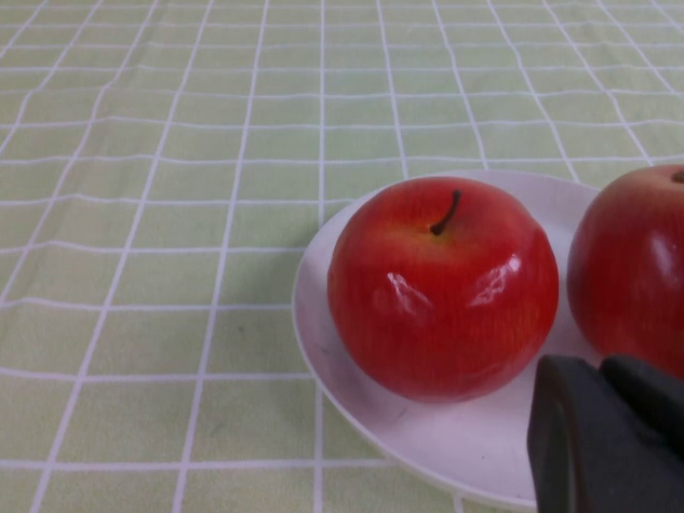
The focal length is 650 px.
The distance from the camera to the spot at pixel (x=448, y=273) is 20.8 centimetres.
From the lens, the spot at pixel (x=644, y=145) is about 39.9 centimetres away.
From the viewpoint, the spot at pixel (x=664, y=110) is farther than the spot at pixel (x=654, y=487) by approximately 36.0 centimetres.
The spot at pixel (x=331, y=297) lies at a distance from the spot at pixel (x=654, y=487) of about 16.9 centimetres.
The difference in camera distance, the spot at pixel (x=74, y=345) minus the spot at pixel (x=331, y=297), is 4.5 centimetres.
